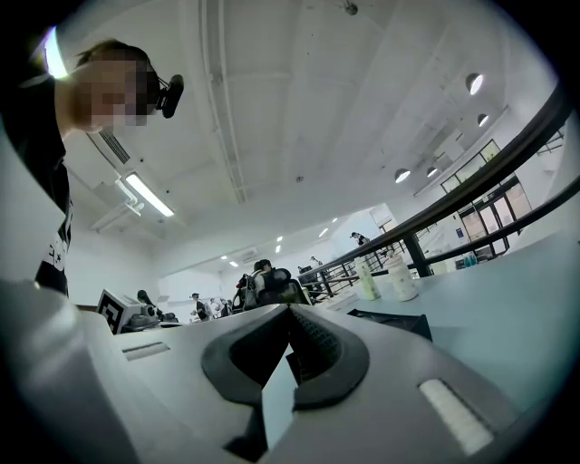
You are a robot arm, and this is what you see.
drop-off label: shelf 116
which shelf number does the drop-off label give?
shelf 116
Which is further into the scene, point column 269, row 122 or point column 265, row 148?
Point column 265, row 148
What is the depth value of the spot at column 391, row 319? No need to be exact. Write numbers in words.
Twenty-four centimetres
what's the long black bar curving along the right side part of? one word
railing
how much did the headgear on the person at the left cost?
can't tell from the photo
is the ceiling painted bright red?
no, it's whitish
